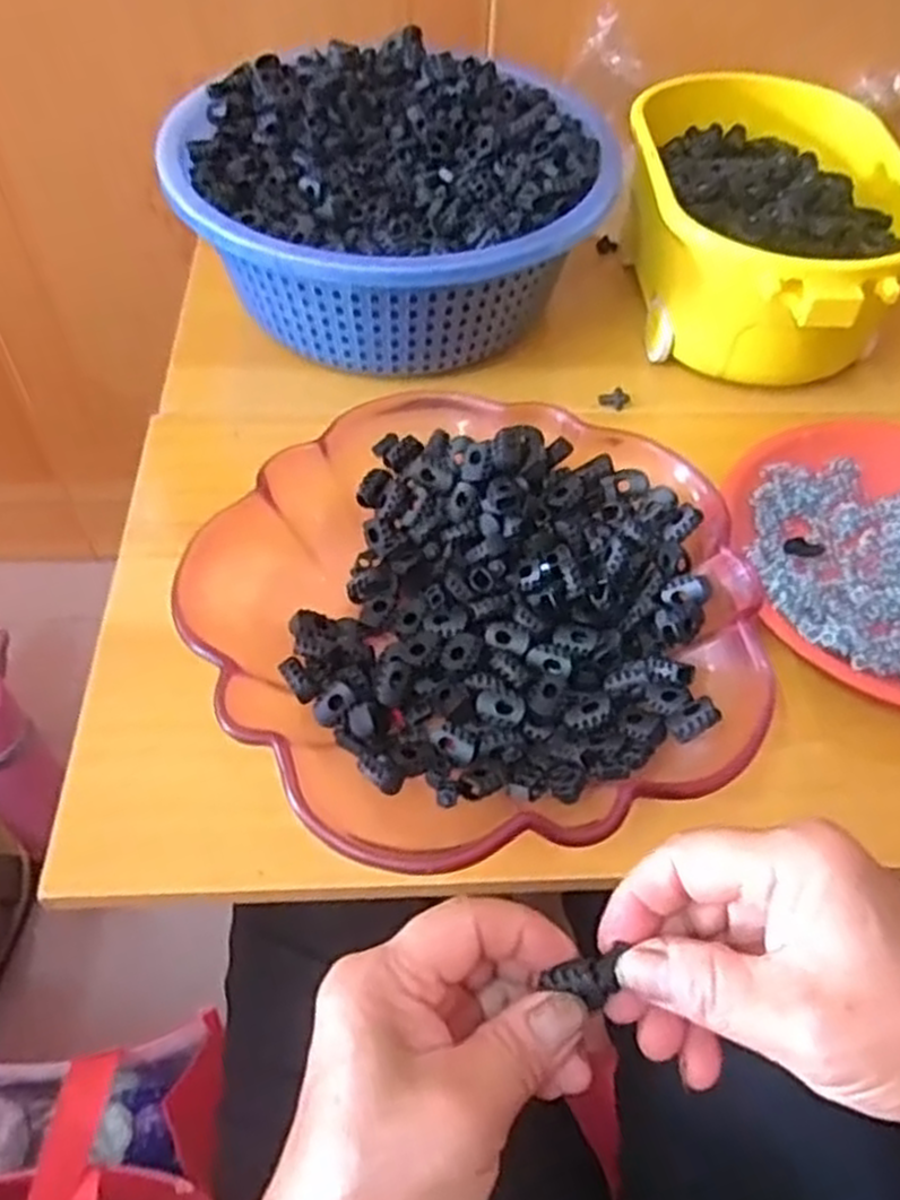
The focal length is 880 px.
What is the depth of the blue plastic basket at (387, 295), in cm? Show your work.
Edges: (167, 204), (622, 168)
Real span ≈ 29.4 cm
Span in pixels = √((622 - 167)² + (204 - 168)²) = 456 px
Depth = focal length · real span / span in pixels = 880 · 29.4 / 456 = 56.7 cm
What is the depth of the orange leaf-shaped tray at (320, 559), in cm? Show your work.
Edges: (177, 631), (756, 631)
Real span ≈ 27.1 cm
Span in pixels = 756 - 177 = 579 px
Depth = focal length · real span / span in pixels = 880 · 27.1 / 579 = 41.2 cm
